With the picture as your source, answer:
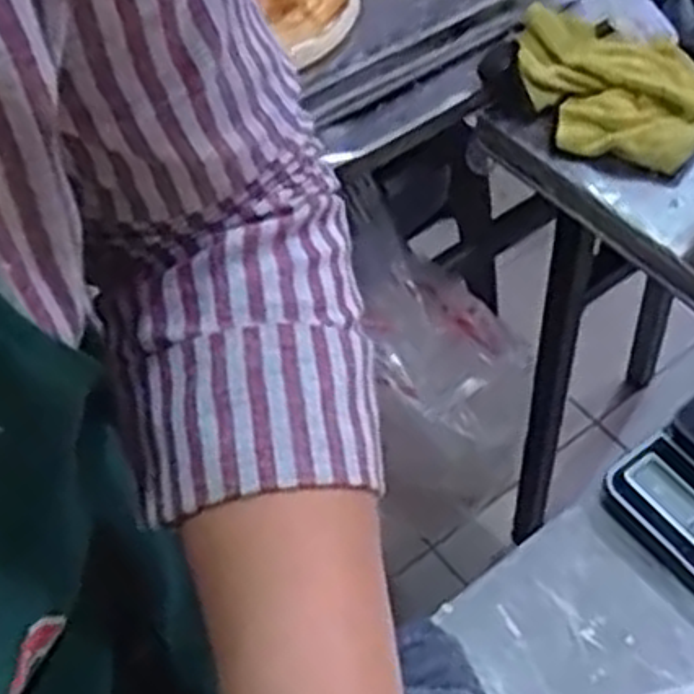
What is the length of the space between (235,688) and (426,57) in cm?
60.2

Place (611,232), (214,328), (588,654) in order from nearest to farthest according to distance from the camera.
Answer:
(214,328) < (588,654) < (611,232)

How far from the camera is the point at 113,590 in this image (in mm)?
468

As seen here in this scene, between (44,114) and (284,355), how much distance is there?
4.91 inches

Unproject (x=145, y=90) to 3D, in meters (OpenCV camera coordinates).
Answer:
(-0.058, -0.074, 0.306)

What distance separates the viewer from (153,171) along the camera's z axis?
325mm

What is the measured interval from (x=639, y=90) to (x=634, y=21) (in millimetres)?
67

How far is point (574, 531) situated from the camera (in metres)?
0.57

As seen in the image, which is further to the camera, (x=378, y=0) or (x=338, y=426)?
(x=378, y=0)

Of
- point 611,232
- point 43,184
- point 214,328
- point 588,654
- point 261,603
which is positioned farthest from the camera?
point 611,232

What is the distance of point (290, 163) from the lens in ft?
1.21

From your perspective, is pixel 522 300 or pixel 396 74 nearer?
pixel 396 74

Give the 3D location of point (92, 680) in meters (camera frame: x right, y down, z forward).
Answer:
(-0.111, 0.145, 0.479)

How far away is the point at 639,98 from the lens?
2.517ft

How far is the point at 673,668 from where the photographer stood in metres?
0.52

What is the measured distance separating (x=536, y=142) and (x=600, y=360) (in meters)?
0.73

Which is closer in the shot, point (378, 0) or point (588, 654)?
point (588, 654)

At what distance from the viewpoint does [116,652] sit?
19.40 inches

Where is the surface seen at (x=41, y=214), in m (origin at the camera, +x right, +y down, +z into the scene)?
(-0.074, -0.033, 0.263)

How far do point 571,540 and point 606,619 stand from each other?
46 millimetres

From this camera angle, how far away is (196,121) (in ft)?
1.05

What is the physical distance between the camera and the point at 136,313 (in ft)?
1.18

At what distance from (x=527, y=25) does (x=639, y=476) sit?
40.7 centimetres
